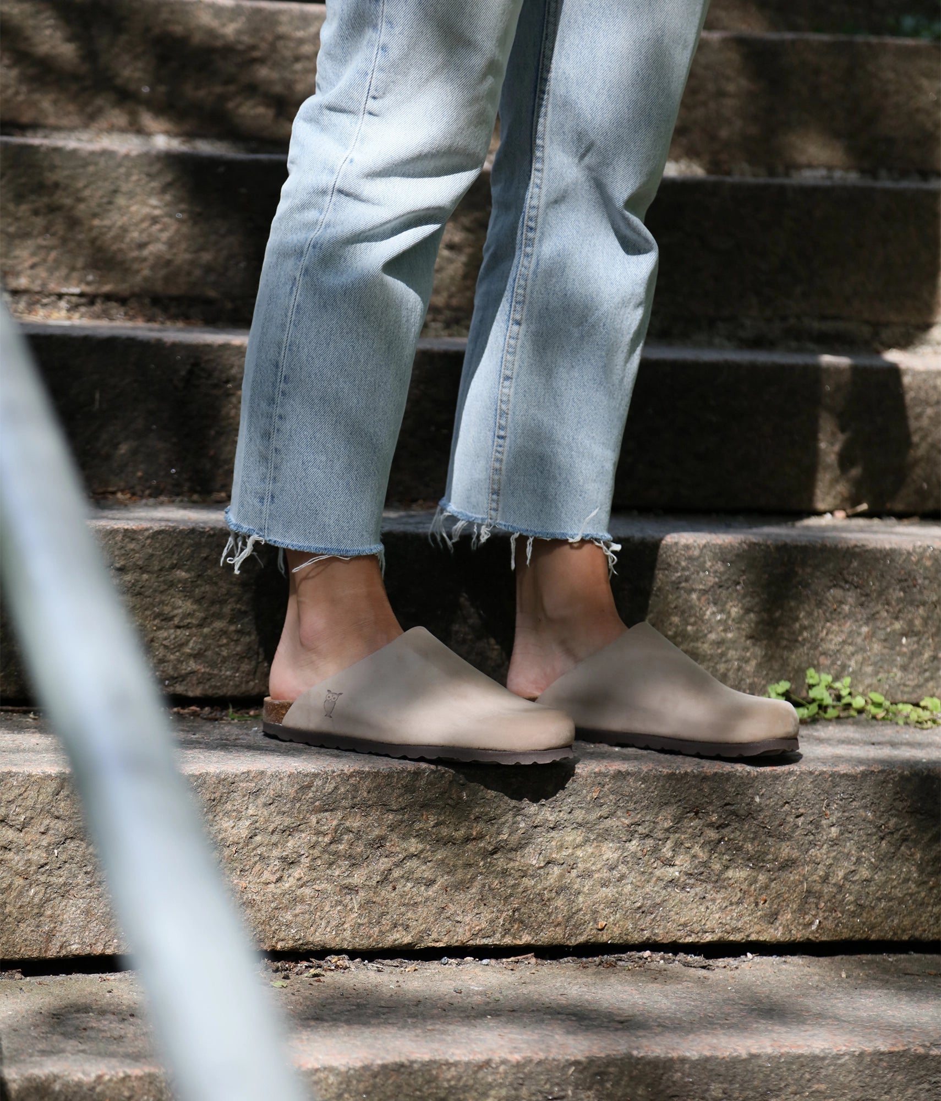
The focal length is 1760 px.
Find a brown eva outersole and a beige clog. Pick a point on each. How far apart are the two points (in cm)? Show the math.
Brown eva outersole: at (414, 748), depth ≈ 143.3 cm
Beige clog: at (421, 710), depth ≈ 142.8 cm
Gap in the image plane ≈ 3.3 cm
Depth gap = 143.3 - 142.8 = 0.5 cm
Straight-line distance = √(gap in the image plane² + depth gap²) = √(3.3² + 0.5²) = 3.3 cm
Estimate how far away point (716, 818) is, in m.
1.483
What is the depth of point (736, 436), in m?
1.909
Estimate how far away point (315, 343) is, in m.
1.406
